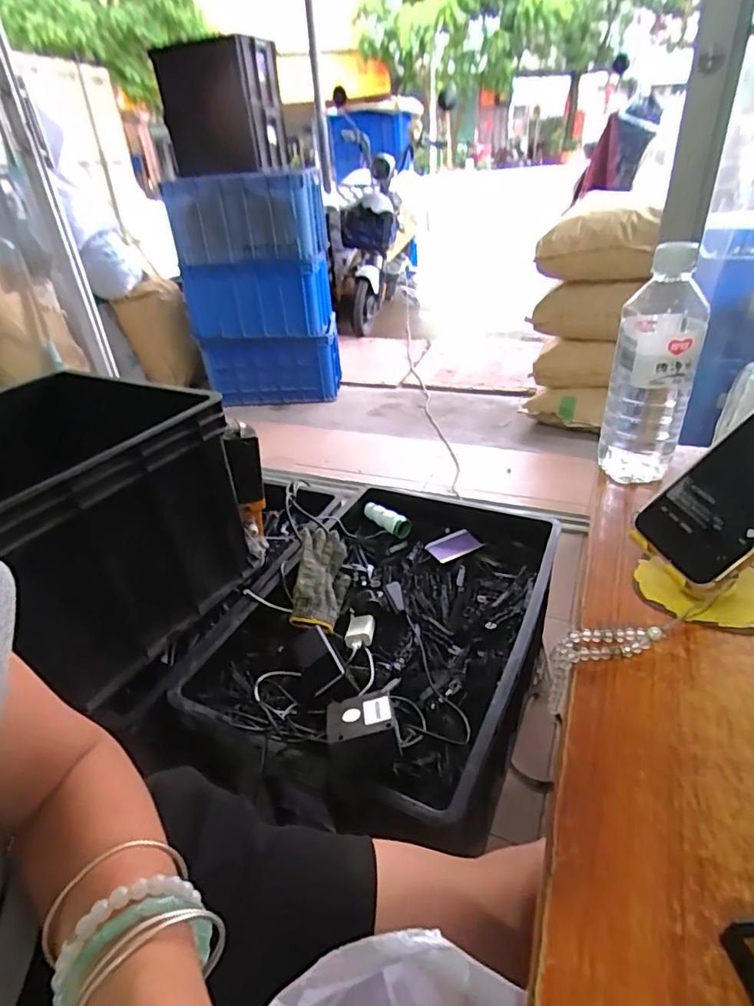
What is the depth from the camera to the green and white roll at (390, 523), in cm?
106.5
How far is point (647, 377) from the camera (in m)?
0.459
